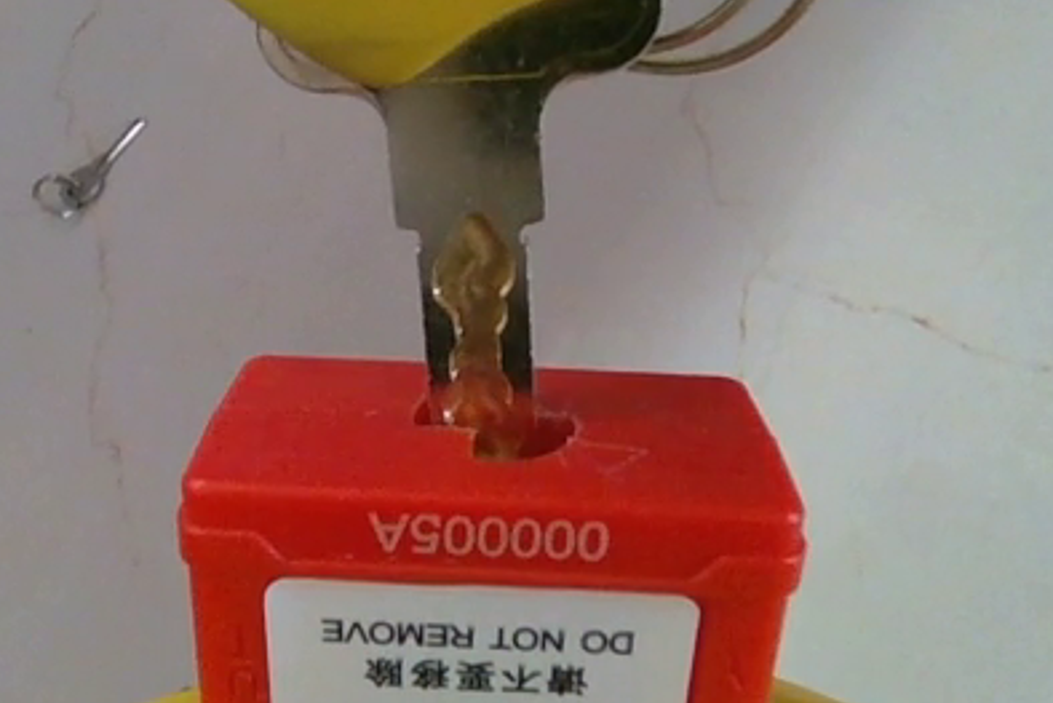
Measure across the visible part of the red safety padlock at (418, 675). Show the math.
Actual size: about 3.6 cm
Endpoints: (201, 667), (767, 690)
Size in the image = sqrt((767 - 201)^2 + (690 - 667)^2) = 566 px
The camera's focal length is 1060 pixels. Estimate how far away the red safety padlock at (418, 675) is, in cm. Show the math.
Depth = focal length * actual size / size in the image = 1060 * 3.6 / 566 = 6.7 cm
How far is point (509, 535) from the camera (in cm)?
6.4
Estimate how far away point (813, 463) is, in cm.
20.2
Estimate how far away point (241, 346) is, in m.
0.264
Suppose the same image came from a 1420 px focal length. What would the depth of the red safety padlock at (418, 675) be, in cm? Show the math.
Depth = focal length * actual size / size in the image = 1420 * 3.6 / 566 = 9.0 cm
